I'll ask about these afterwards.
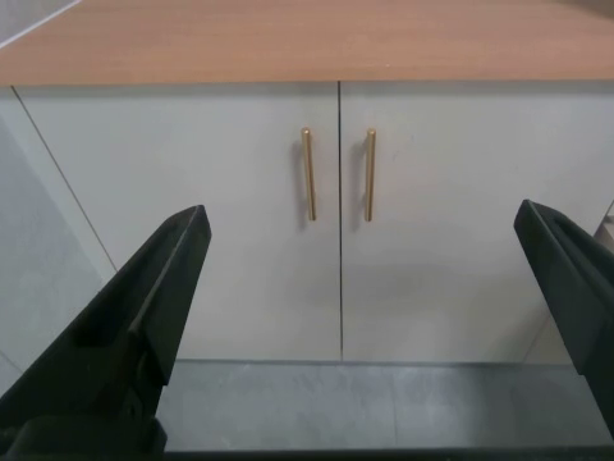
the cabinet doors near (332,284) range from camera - 774 millimetres
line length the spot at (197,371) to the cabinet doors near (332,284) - 576 millimetres
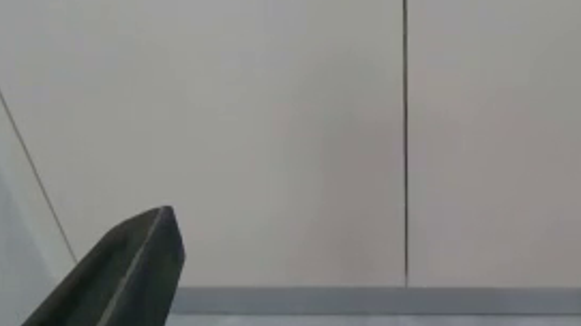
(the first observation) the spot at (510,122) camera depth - 511 millimetres
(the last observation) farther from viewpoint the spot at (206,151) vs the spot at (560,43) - the spot at (206,151)
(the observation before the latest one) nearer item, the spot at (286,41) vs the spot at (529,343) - the spot at (286,41)
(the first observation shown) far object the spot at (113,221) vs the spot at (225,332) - the spot at (225,332)
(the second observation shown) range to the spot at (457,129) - 722 millimetres
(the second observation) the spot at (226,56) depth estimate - 710 millimetres
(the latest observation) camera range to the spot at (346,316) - 1027 millimetres
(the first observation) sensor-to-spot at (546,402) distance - 985 millimetres
